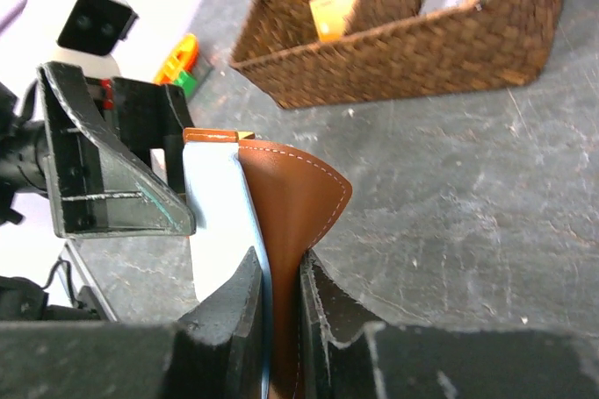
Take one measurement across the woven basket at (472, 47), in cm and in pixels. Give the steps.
Physical span ≈ 26.8 cm
Edges: (232, 54), (548, 54)
Span in pixels = 548 - 232 = 316 px
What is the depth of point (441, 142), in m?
0.275
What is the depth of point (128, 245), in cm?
56.9
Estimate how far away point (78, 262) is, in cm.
68.7
